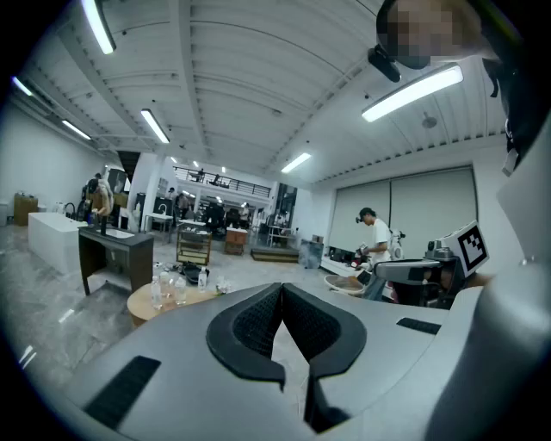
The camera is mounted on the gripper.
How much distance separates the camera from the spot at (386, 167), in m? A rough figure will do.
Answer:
2.23
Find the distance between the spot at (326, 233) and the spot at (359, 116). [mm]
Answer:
3133
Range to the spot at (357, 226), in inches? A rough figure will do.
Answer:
121
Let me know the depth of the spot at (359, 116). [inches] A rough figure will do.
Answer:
55
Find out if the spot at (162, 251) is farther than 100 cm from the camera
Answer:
yes
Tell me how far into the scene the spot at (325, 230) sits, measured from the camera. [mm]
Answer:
3893
